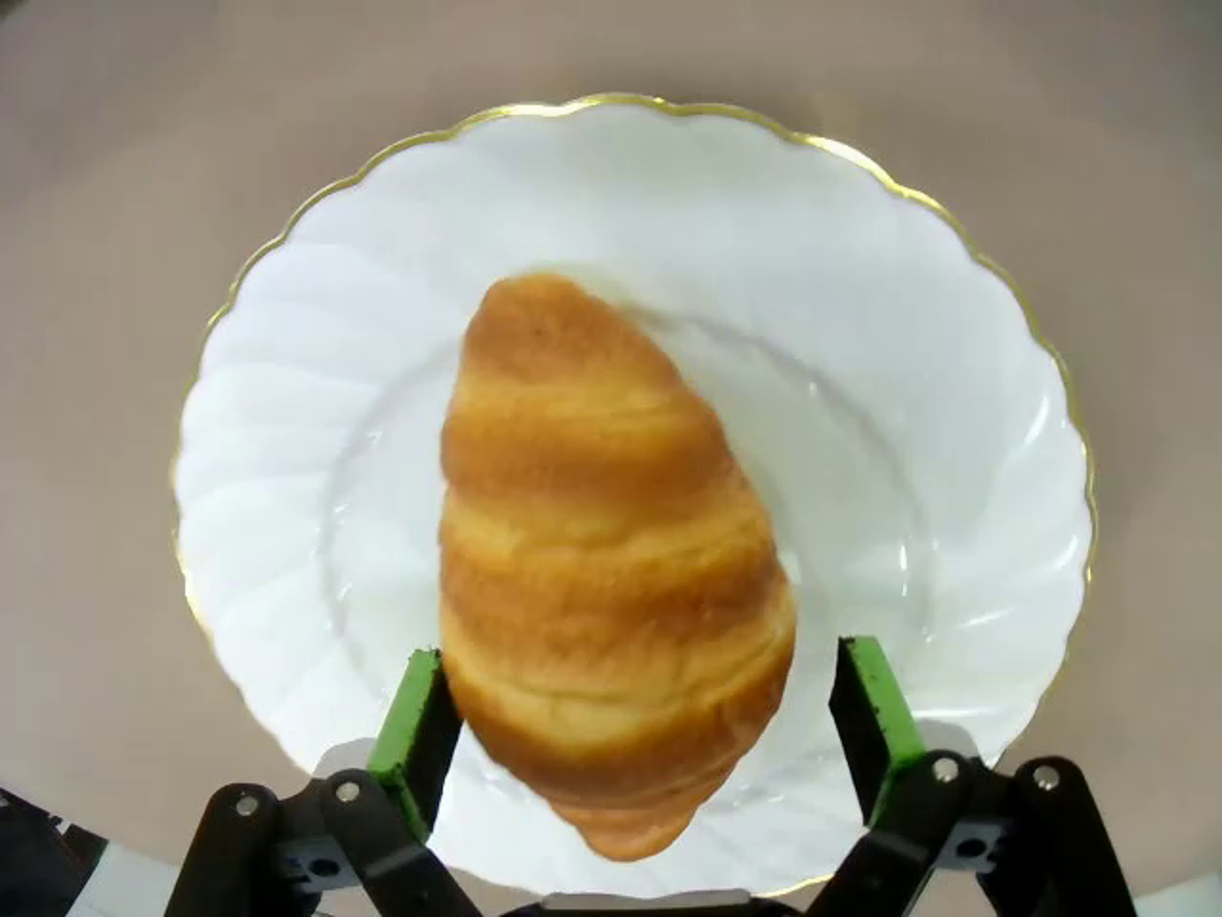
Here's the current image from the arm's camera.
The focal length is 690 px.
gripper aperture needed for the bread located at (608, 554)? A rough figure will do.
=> 6 cm
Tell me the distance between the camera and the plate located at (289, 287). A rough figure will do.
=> 12 cm
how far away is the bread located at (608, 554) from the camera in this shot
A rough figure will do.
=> 11 cm
